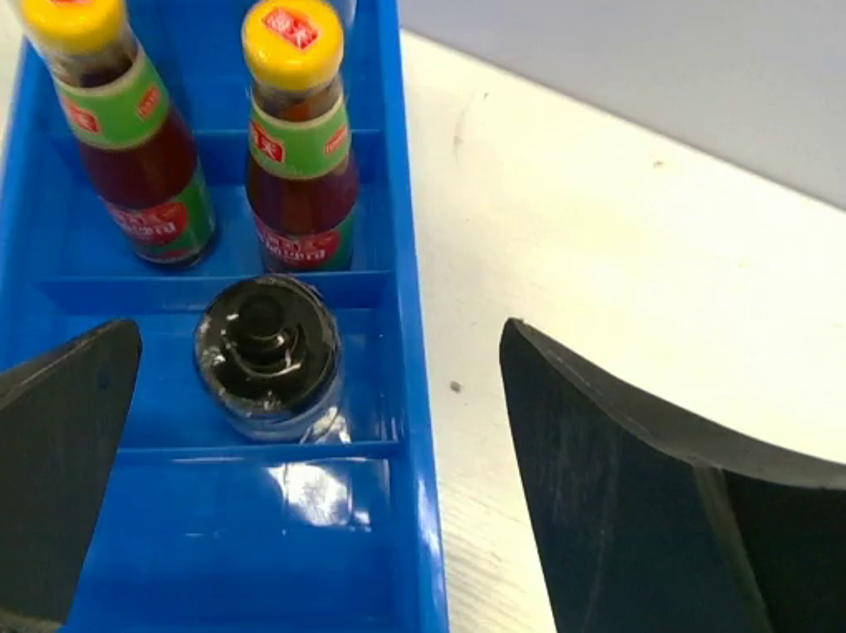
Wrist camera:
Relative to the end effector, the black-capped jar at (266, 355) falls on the left.
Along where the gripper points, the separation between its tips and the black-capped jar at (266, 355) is 4 centimeters.
